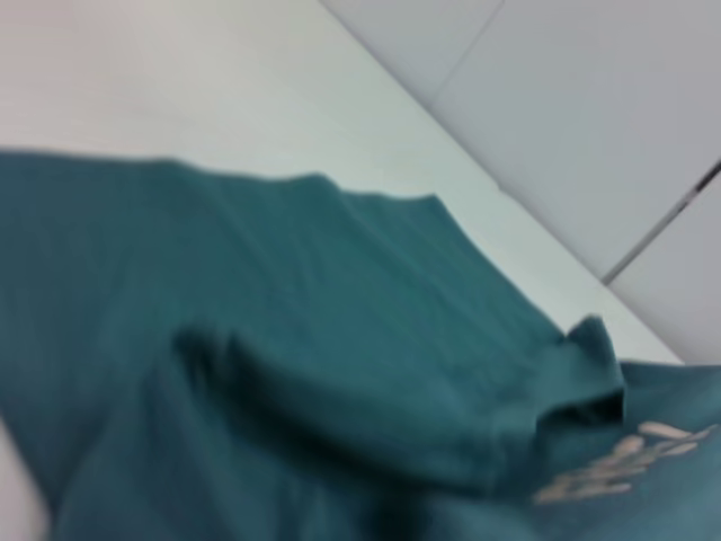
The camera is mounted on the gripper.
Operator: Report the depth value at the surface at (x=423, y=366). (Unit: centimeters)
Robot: About 45.1 centimeters.
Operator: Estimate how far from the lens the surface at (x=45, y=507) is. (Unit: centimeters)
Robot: About 24.5 centimeters.
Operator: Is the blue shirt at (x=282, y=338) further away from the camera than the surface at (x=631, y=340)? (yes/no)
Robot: No.
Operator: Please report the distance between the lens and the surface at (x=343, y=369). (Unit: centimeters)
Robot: About 39.4 centimeters.
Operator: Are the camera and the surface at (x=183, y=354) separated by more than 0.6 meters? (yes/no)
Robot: No.
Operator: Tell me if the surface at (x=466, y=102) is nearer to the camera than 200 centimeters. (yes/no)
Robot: Yes.
